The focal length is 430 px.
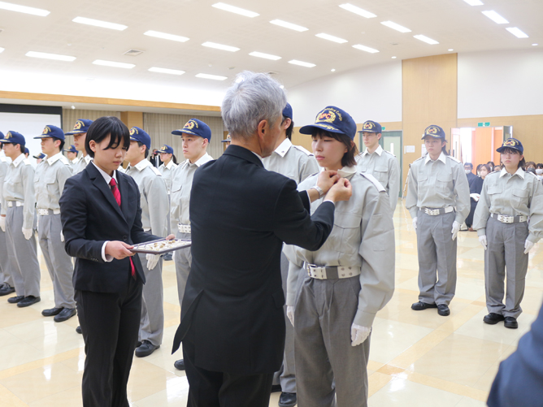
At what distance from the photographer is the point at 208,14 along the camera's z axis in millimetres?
10766

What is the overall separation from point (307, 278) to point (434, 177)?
121 inches

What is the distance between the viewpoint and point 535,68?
14.4 metres

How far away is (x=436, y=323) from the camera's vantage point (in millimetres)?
4250

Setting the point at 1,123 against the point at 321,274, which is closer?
the point at 321,274

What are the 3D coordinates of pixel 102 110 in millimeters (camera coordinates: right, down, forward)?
(-7641, -4215, 19250)

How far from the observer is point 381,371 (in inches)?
128

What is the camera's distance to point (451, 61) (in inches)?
622

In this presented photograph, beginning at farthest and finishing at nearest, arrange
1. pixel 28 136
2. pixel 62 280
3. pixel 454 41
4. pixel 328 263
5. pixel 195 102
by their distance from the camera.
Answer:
pixel 195 102 > pixel 28 136 > pixel 454 41 > pixel 62 280 > pixel 328 263

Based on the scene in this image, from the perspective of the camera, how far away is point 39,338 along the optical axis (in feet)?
13.4

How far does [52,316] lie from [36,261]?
2.89 ft

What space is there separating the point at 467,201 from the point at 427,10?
8571mm

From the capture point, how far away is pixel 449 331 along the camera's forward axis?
4055mm

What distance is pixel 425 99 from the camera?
16.5 meters

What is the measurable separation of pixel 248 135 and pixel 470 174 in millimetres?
9810

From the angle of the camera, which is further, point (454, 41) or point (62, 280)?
point (454, 41)

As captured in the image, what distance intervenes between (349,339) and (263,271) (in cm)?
74

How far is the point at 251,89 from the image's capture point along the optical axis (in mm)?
1496

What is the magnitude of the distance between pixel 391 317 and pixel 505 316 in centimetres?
109

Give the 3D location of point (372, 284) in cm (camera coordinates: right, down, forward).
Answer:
(46, 37, 193)

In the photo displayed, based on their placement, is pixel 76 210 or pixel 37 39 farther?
pixel 37 39

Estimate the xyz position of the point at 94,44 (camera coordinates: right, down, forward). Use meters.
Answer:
(-5.14, -4.63, 12.41)

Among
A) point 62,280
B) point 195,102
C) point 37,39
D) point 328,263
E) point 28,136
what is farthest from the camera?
point 195,102
